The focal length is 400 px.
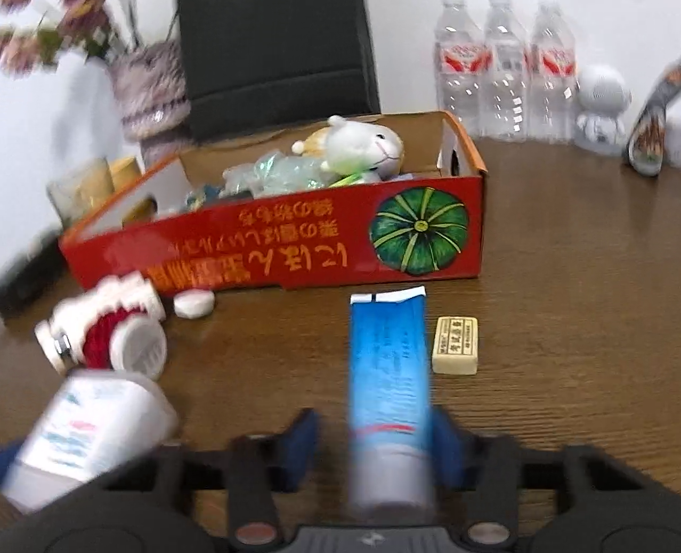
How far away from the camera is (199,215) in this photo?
242 millimetres

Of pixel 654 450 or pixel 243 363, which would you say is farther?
pixel 243 363

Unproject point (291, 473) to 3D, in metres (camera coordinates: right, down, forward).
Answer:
(-0.013, 0.047, 0.087)

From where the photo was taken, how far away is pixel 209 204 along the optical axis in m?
0.361

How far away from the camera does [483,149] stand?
1.604ft

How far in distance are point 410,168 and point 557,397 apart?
0.325 metres

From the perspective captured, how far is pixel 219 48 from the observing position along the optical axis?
0.458 meters

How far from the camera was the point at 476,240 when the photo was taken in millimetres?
231

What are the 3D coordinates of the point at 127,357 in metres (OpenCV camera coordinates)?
(-0.121, 0.042, 0.197)

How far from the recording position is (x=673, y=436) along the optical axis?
123 millimetres

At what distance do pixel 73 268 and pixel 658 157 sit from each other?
2.039 feet

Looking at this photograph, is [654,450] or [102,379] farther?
[102,379]

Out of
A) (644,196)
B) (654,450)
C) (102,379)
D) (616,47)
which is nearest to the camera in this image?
(654,450)

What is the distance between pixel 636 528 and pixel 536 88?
0.580 metres

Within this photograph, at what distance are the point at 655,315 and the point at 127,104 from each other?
26.72 inches

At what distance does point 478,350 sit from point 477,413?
0.041m

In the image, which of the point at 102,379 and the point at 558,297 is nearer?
the point at 102,379

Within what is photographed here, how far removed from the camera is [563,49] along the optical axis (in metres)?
0.422

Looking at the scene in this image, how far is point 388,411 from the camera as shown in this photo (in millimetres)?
148

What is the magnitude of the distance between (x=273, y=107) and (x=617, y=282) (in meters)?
0.453

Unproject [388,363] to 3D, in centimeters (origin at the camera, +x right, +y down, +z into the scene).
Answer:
(2.2, 3.9, 17.5)

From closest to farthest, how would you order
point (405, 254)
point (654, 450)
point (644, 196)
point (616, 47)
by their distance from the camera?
point (654, 450)
point (405, 254)
point (644, 196)
point (616, 47)

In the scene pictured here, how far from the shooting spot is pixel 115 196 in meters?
0.347
